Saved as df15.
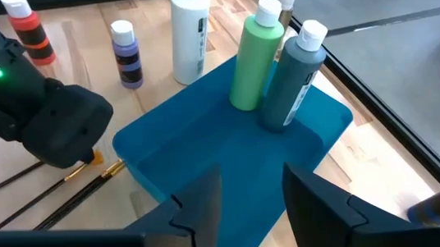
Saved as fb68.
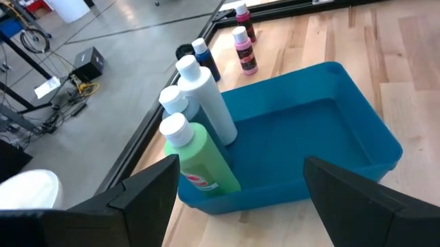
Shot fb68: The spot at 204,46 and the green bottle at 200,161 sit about 31.3 centimeters from each other.
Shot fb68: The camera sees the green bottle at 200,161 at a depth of 22.7 centimeters.
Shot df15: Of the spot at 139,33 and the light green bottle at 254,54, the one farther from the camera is the spot at 139,33.
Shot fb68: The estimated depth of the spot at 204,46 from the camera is 46.5 centimeters.
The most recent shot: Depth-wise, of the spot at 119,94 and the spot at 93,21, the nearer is the spot at 119,94.
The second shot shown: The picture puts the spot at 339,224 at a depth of 8.0 centimeters.
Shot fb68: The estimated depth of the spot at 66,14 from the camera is 494.4 centimeters.
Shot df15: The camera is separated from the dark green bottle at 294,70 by 30.6 centimeters.
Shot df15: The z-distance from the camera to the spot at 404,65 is 201.8 centimeters.
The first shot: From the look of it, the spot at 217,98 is 41.1 centimeters from the camera.
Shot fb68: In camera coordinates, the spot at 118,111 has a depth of 228.5 centimeters.
